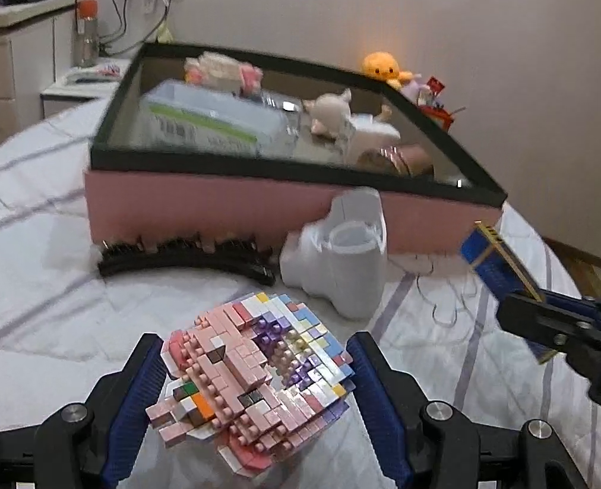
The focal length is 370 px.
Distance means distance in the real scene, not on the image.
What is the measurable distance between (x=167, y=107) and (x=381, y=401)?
0.19 meters

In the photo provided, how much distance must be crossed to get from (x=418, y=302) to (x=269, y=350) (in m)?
0.14

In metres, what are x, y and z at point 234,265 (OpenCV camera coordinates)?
(-0.035, 0.011, 0.191)

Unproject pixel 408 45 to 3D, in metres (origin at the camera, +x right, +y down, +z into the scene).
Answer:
(0.449, -0.773, 1.247)

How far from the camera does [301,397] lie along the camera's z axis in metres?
0.10

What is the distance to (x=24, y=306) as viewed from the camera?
0.14 meters

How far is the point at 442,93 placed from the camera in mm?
1383

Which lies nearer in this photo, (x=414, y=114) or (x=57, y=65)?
(x=414, y=114)

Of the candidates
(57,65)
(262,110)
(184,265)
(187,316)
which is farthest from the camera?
(57,65)

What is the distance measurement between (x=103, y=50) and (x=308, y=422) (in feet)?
4.95

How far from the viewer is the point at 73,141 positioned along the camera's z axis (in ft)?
0.80

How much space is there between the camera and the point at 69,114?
0.27 metres

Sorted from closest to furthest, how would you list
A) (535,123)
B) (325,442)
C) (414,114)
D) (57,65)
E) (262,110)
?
(325,442) < (262,110) < (414,114) < (57,65) < (535,123)

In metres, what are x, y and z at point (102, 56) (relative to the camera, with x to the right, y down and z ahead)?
(-0.748, -0.745, 1.137)

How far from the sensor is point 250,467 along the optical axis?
0.09 m

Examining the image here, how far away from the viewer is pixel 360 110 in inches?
16.42

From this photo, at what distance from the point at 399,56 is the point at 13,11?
4.382ft

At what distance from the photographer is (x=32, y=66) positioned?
2.559 ft

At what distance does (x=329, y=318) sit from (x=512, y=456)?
132 mm

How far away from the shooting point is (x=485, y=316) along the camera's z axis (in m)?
0.23

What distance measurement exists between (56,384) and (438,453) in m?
0.14

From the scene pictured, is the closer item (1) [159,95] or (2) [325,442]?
(2) [325,442]

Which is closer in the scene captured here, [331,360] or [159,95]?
[331,360]
